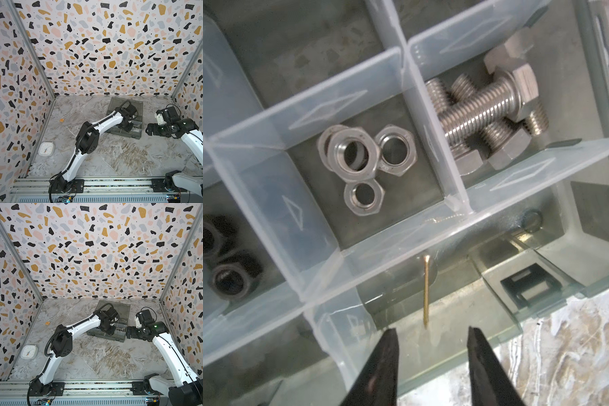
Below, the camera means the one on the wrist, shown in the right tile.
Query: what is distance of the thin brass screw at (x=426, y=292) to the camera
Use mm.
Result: 155 mm or so.
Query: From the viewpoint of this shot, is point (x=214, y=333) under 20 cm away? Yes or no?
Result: Yes
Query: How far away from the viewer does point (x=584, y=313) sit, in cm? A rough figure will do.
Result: About 16 cm.
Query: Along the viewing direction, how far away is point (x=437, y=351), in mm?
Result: Somewhere near 122 mm.
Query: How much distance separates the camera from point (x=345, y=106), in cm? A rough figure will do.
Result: 11 cm or so.
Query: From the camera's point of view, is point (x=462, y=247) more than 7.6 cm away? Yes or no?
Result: Yes
